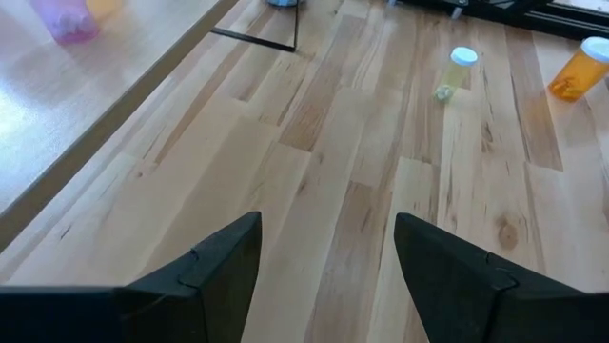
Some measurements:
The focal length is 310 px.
Query: To grab the pink bottle at x=68, y=19, should the gripper head left or right in the camera's view?
[a] left
[b] right
Result: a
Query: If the robot visits the pink bottle at x=68, y=19 first and then the small pale bottle at x=463, y=56, which way does it travel between them, left or right?
[a] left
[b] right
Result: b
Query: Trimming a strip off just one side edge, which side, right or left, would you crop to cut out the wide orange bottle at x=584, y=70 but keep the small pale bottle at x=463, y=56?
[a] right
[b] left
Result: a
Query: Is the gripper's left side, from the camera's view, the side facing the wide orange bottle at x=584, y=70?
[a] yes
[b] no
Result: b
